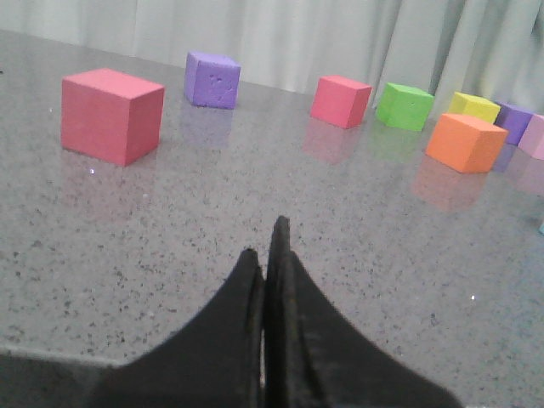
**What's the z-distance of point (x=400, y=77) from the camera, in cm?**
Somewhere near 74 cm.

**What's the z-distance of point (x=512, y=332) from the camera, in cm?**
Somewhere near 26 cm.

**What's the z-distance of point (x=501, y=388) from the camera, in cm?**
Somewhere near 21 cm.

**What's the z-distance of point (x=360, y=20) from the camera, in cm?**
Somewhere near 71 cm.

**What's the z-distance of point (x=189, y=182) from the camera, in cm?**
Somewhere near 34 cm.

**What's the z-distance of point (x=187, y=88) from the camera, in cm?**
Somewhere near 56 cm.

